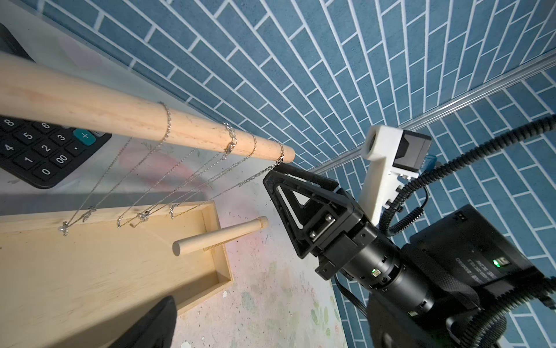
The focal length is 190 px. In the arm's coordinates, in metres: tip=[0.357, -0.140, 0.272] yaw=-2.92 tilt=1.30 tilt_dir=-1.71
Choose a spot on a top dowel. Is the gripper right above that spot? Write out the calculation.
Top dowel: at (43, 94)
Where the gripper would land: (92, 326)
Gap right in the image ≈ -0.104 m
Gap up in the image ≈ 0.045 m
Image right, in the arm's axes = (cos(yaw), sin(yaw)) = (cos(-2.92), sin(-2.92)) = (-0.976, -0.220)
Image up, in the arm's axes = (-sin(yaw), cos(yaw)) = (0.220, -0.976)
Move = gap right × image right + gap up × image up = -0.104 × (-0.976, -0.220) + 0.045 × (0.220, -0.976) = (0.111, -0.021) m
Goal = tip + move = (0.357, -0.140) + (0.111, -0.021) = (0.468, -0.161) m
Length of the move = √(0.111² + (-0.021)²) = 0.113 m
Lined up (within 0.02 m)? 0.113 ≥ 0.02, so no
